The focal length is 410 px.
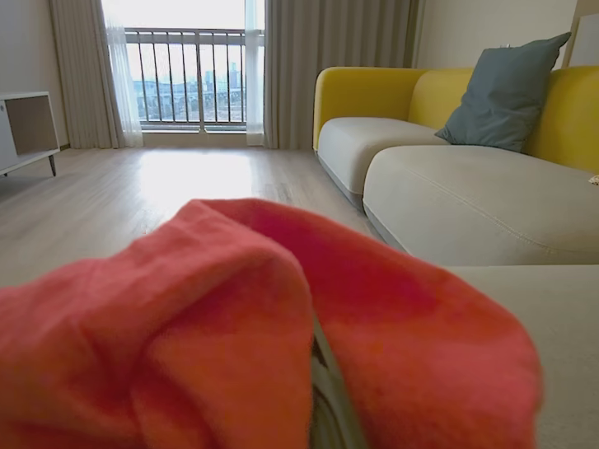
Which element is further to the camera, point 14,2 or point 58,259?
point 14,2

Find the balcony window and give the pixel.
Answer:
(197, 75)

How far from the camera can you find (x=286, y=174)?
2.666 meters

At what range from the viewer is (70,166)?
2744 millimetres

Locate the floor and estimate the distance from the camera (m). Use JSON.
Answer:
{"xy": [197, 174], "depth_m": 2.610}

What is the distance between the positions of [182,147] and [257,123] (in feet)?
2.334

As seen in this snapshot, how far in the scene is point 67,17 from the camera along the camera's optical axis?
122.45 inches

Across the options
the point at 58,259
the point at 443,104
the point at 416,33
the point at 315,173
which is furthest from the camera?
the point at 416,33

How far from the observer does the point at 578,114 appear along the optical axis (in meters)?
1.366

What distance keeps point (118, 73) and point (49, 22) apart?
1.936ft

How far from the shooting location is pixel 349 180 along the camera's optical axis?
6.356ft

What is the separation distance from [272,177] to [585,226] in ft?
6.389

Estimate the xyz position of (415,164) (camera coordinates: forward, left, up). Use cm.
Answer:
(134.5, -37.1, 19.0)

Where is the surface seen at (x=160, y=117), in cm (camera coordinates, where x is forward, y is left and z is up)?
(369.6, 126.9, 97.0)

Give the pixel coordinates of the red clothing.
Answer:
(246,371)

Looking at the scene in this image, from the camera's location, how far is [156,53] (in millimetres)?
3518

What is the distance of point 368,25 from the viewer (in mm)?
3555

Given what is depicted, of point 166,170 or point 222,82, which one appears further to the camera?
point 222,82

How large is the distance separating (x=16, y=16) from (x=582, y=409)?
345.5 cm

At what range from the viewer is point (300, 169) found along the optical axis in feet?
9.237
